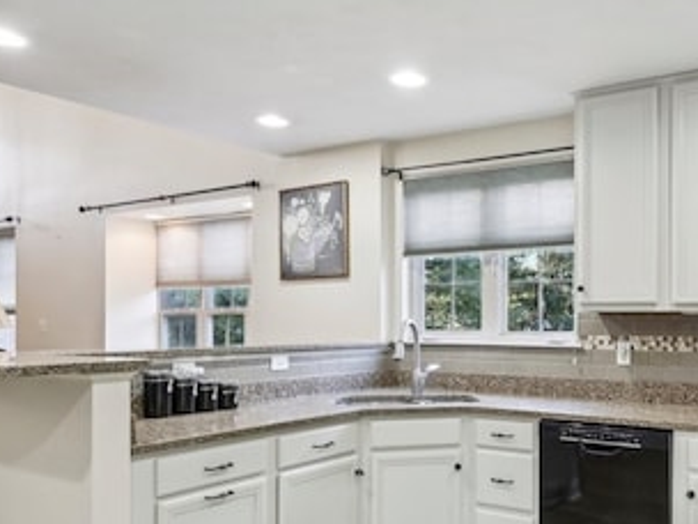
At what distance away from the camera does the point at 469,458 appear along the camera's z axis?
10.7 ft

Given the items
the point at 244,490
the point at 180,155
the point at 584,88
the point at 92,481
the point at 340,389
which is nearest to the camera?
the point at 92,481

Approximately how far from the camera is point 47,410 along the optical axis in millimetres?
2472

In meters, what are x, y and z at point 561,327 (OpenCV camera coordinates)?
(1.18, 0.36, 3.77)

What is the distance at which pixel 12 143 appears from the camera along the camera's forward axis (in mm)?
7556

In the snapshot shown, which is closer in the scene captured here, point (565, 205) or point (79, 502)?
point (79, 502)

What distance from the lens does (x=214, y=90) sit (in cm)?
371

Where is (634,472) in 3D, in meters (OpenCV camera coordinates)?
(1.17, 0.86, 2.68)

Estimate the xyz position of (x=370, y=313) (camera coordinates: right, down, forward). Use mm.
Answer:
(154, 324, 4400)

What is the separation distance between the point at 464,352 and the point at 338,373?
2.39 ft

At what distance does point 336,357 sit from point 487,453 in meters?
1.18

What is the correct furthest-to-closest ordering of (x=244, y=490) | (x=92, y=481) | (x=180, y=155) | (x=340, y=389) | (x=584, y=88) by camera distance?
(x=180, y=155)
(x=340, y=389)
(x=584, y=88)
(x=244, y=490)
(x=92, y=481)

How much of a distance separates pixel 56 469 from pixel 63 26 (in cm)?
163

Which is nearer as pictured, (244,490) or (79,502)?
(79,502)

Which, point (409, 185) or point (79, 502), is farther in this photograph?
point (409, 185)

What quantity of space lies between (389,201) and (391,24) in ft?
5.78

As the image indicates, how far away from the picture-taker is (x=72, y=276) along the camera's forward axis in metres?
6.58

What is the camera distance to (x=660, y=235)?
9.99ft

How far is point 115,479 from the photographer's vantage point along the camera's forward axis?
236 cm

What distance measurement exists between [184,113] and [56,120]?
331 cm

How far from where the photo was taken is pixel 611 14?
2.53m

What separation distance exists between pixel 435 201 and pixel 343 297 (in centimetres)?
86

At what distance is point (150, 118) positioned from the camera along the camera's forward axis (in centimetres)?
425
